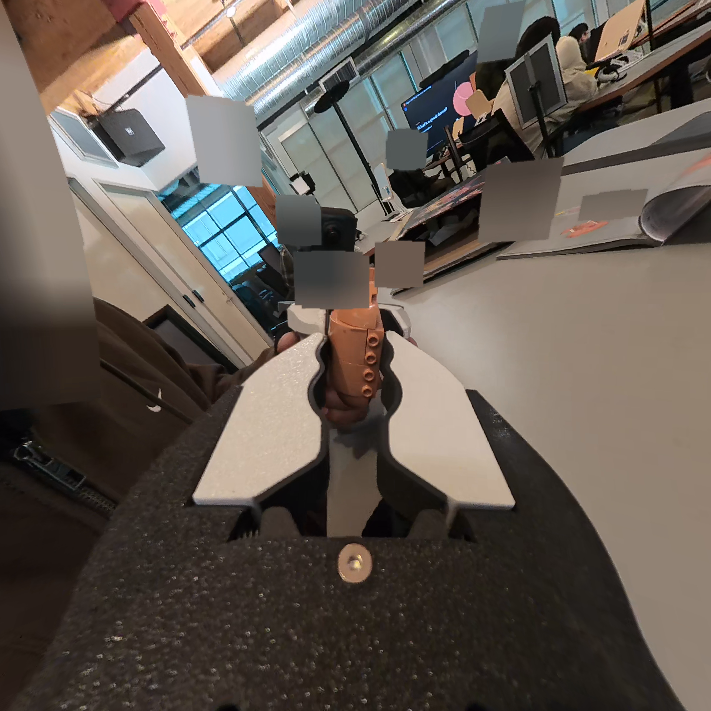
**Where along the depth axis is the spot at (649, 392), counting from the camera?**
Approximately 0.179 meters.

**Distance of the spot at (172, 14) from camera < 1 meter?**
No.

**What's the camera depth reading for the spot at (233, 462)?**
Approximately 0.070 meters.

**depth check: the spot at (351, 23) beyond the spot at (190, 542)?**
Yes.

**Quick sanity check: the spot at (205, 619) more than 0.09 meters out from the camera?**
No.

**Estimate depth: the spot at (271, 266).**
Approximately 2.618 meters.

